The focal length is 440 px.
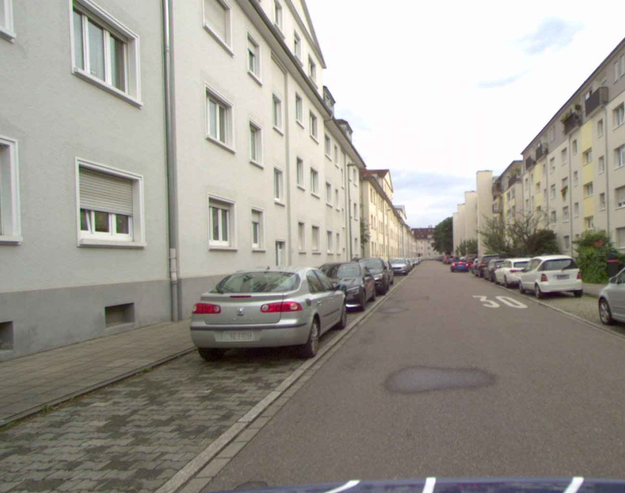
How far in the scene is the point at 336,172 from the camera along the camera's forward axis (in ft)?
101

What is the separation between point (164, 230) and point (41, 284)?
3.45 meters

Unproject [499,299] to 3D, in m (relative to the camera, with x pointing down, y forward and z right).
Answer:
(2.07, 15.76, 7.33)

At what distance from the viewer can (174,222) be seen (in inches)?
467

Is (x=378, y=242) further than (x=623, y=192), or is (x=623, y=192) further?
(x=378, y=242)

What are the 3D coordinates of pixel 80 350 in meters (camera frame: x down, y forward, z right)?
(1.87, 9.06, -3.86)

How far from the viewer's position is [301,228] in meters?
22.4

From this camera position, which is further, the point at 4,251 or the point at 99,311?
the point at 99,311

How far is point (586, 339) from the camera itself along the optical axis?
768 cm

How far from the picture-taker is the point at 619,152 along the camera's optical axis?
25.6 m

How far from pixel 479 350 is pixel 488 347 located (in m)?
0.35

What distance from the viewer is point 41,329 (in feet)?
27.5

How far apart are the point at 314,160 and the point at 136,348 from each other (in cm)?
1695

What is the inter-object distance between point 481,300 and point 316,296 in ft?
33.0

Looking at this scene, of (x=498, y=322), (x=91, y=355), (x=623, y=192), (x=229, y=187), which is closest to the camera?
(x=91, y=355)

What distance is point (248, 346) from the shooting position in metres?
6.33

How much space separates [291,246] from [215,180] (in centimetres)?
704

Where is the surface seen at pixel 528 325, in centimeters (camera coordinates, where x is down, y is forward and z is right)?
(193, 960, 524)

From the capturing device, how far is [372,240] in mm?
48272

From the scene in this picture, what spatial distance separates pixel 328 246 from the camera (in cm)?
2801

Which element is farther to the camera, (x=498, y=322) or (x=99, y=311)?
(x=498, y=322)

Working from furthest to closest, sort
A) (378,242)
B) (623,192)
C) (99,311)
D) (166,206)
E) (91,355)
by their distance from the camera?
(378,242) > (623,192) > (166,206) > (99,311) > (91,355)

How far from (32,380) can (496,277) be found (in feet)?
67.4
